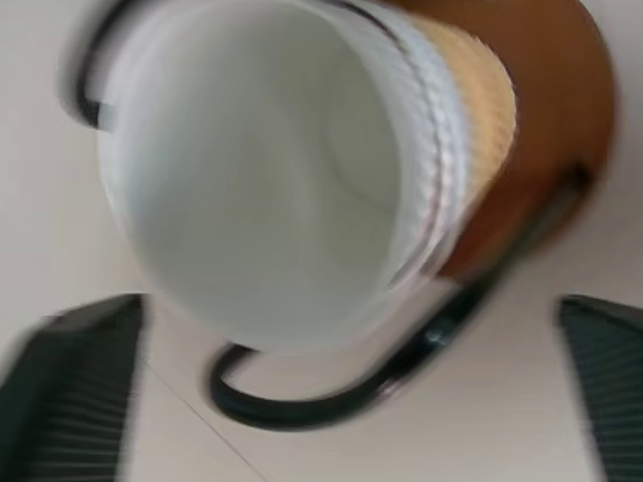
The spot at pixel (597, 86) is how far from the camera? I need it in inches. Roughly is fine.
That's 8 inches.

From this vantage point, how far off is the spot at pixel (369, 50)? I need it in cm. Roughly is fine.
12 centimetres, roughly.

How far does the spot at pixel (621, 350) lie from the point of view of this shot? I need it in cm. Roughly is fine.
That's 9 centimetres.

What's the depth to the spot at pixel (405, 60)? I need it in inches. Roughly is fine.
Somewhere near 5 inches.

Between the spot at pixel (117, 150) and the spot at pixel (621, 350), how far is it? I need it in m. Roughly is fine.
0.10 metres or so.

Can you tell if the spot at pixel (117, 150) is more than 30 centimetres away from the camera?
nope

